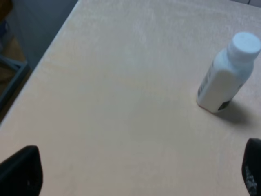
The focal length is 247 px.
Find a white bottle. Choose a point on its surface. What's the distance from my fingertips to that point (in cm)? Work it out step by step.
Where the fingertips would meet: at (139, 159), depth: about 12.4 cm
White bottle: at (226, 75), depth: about 35.6 cm
Forward = object depth - fingertip depth = 35.6 - 12.4 = 23.2 cm
Right of the fingertips: about 13.0 cm
Down from the fingertips: about -6.5 cm
Straight-line distance = sqrt(forward^2 + right^2 + down^2) = sqrt(23.2^2 + 13.0^2 + (-6.5)^2) = 27.4 cm
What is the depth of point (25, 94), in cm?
43.1
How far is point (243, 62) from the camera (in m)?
0.33
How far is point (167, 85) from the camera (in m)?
0.47
